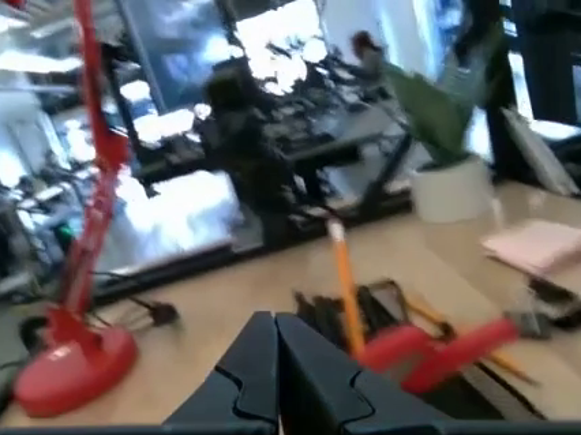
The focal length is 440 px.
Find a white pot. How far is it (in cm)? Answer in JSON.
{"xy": [452, 191], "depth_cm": 57.3}
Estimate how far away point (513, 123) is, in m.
0.62
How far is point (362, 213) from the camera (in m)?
0.69
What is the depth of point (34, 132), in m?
4.53
